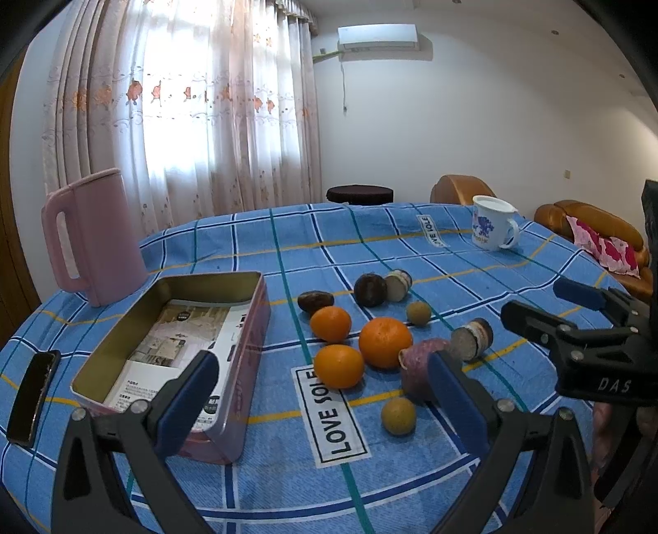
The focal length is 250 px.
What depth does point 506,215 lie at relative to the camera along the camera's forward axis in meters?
0.384

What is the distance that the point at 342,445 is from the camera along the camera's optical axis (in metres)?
0.143

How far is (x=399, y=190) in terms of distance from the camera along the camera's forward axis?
2.394m

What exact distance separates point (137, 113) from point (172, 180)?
1.368ft

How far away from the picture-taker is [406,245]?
448mm

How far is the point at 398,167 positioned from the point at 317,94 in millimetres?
1175

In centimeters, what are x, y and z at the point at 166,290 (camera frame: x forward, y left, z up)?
(28.5, 20.4, -1.3)

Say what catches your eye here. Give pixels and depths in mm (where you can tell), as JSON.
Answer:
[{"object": "desk", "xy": [473, 254], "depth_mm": 415}, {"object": "dark round fruit", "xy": [370, 289], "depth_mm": 280}, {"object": "short striped cylinder", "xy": [398, 284], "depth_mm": 286}, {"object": "dark phone", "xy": [33, 397]}, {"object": "dark brown oval fruit", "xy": [316, 301], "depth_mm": 263}, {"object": "pink plastic jug", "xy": [93, 238]}]

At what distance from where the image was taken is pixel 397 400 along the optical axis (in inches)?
6.08

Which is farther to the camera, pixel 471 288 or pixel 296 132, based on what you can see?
pixel 296 132

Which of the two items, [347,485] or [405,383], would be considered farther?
[405,383]

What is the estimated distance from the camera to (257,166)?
5.175 feet

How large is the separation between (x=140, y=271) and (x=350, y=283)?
0.363 meters

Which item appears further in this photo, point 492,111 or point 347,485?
point 492,111

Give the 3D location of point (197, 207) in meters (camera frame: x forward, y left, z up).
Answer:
(1.168, 0.653, 0.386)

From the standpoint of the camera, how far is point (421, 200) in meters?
2.359

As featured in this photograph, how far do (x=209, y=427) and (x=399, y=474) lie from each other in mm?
120

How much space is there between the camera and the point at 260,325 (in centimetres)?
23.6
